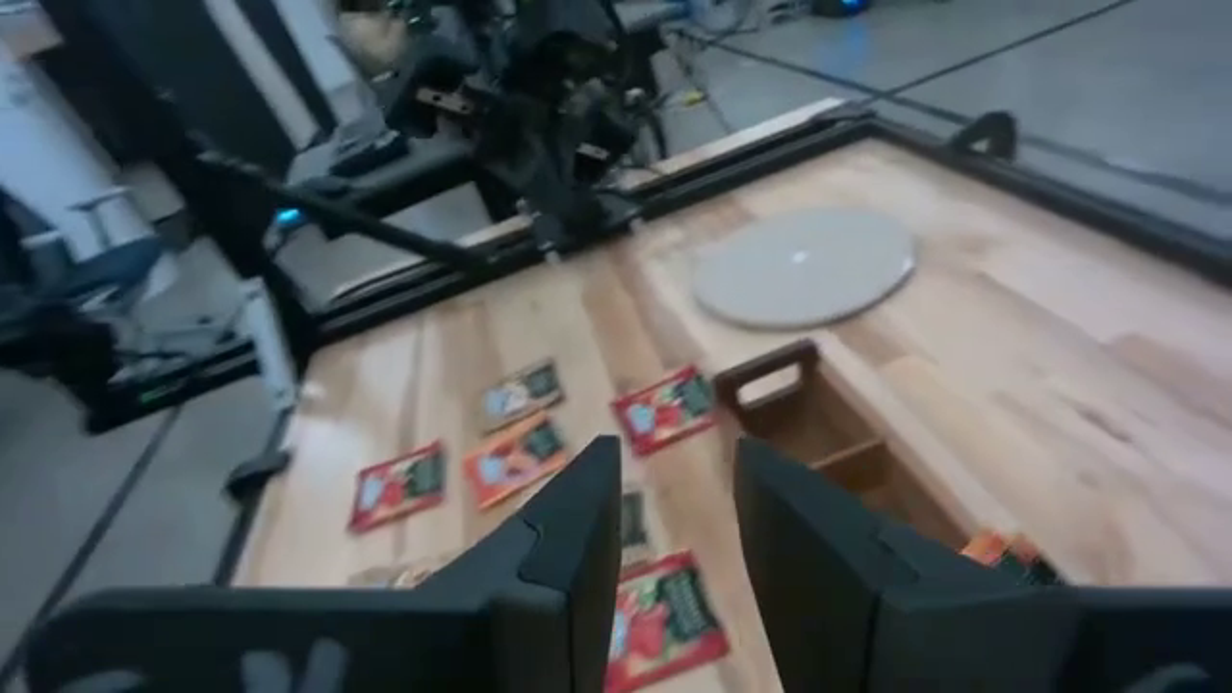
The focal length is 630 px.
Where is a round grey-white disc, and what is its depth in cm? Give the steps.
Position in the image: (815, 262)
Edges: (694, 287), (913, 251)
Size in pixels = sqrt((913 - 694)^2 + (287 - 251)^2) = 222 px
Physical size ≈ 19.0 cm
Distance from the camera = focal length * physical size / size in pixels = 630 * 19.0 / 222 = 53.9 cm
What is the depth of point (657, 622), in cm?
33.4
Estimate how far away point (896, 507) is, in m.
0.340
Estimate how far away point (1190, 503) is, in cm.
30.6
